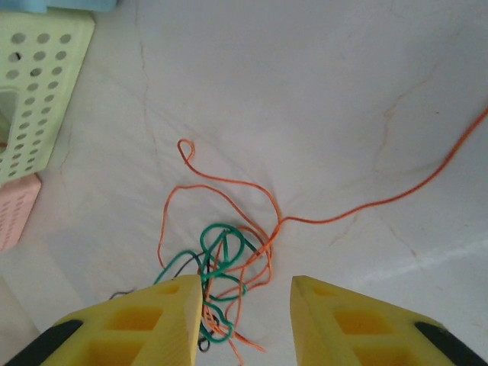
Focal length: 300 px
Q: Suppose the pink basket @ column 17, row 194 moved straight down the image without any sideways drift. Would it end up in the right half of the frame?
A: No
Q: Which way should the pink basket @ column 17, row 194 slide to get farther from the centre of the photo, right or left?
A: Left
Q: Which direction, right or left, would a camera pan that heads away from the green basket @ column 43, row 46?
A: Right
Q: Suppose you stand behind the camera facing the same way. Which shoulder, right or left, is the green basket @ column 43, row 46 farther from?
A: Right
